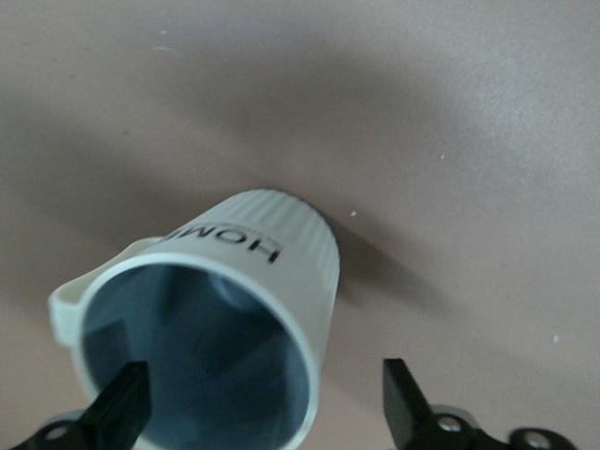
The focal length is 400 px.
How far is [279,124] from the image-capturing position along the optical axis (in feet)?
0.624

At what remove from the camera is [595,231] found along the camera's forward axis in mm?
177

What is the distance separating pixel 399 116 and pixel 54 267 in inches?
8.61

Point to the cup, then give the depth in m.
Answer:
(259, 249), 0.136 m

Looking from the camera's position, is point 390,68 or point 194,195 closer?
point 390,68

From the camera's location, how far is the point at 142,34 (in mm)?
189

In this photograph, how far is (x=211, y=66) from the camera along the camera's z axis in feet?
0.614

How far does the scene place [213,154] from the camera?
0.201 meters

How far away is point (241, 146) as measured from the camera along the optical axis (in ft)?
0.646

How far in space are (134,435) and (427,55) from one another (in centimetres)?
18.3

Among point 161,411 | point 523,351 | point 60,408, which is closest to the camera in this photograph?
point 161,411

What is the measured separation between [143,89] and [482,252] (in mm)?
183

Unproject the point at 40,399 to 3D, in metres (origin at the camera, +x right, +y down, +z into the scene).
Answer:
(-0.186, 0.125, 0.285)

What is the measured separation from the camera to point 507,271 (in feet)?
0.625

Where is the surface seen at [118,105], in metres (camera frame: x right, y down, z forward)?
(-0.093, -0.061, 0.203)

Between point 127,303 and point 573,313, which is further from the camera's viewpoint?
point 573,313

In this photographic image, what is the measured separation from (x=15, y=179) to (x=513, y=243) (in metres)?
0.270

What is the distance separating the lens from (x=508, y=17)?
6.24 inches
